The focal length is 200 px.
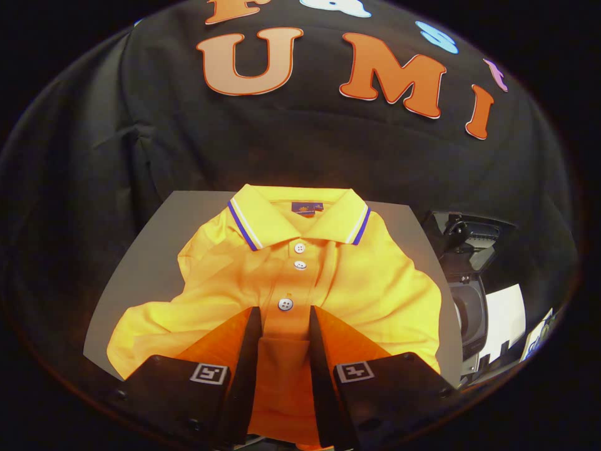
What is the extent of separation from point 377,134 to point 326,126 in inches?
6.58

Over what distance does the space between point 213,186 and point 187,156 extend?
0.17 meters

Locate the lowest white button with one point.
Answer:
(285,305)

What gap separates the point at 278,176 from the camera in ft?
2.15

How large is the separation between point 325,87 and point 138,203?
2.810 ft

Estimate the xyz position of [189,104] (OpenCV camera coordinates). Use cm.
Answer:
(-35.3, -46.4, 46.6)

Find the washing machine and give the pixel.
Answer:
(469,307)

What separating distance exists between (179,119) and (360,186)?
70.0 cm

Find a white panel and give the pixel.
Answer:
(503,319)

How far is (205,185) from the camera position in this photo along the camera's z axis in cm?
69.0

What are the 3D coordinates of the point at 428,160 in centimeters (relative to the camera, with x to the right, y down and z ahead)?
(48.3, -27.5, 60.0)

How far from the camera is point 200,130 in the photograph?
1.754ft

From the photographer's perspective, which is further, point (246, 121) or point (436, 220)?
point (436, 220)

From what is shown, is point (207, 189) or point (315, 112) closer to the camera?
point (315, 112)

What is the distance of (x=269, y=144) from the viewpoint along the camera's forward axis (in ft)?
1.88

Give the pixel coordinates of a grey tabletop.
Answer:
[159,250]

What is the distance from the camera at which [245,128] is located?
53.4cm

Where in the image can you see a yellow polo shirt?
[354, 282]

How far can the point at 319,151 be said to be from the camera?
59.7 centimetres

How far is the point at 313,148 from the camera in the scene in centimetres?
58.8

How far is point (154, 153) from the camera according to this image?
57.7cm
